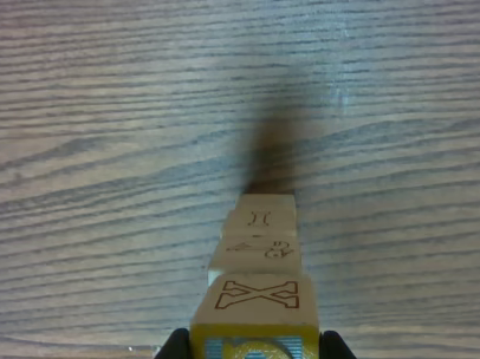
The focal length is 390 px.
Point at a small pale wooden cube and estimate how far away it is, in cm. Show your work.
Pixel: (253, 254)
Endpoints: (210, 261), (299, 250)
Span in pixels = sqrt((299 - 210)^2 + (261 - 250)^2) = 90 px
Physical span: about 3.1 cm
Distance from the camera = focal length * physical span / span in pixels = 390 * 3.1 / 90 = 13.4 cm
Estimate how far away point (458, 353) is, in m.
0.233
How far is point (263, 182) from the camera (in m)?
0.207
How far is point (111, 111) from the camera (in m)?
0.200
